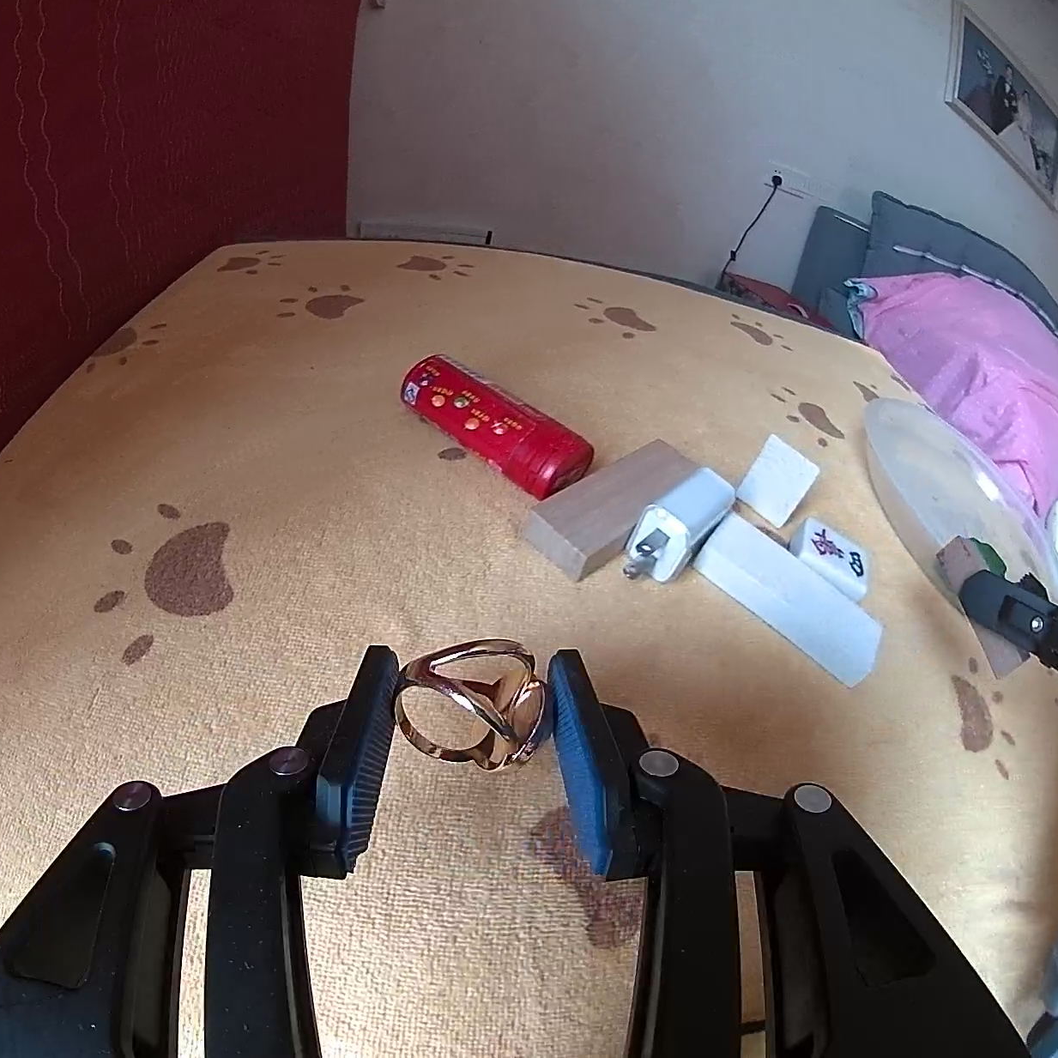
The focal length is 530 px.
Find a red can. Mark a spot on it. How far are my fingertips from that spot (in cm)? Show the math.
Where the fingertips would meet: pixel (468, 663), depth: about 13.1 cm
Red can: pixel (518, 440), depth: about 20.5 cm
Ahead = object depth - fingertip depth = 20.5 - 13.1 = 7.4 cm
Right of the fingertips: about 1.9 cm
Down from the fingertips: about -6.8 cm
Total distance = sqrt(ahead^2 + right^2 + down^2) = sqrt(7.4^2 + 1.9^2 + (-6.8)^2) = 10.2 cm
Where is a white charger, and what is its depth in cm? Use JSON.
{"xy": [671, 529], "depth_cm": 17.9}
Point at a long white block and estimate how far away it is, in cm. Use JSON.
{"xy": [737, 559], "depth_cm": 18.7}
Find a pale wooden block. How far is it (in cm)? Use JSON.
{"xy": [585, 525], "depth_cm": 19.0}
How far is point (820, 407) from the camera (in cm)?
32.8
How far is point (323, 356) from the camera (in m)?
0.282
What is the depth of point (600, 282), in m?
0.424
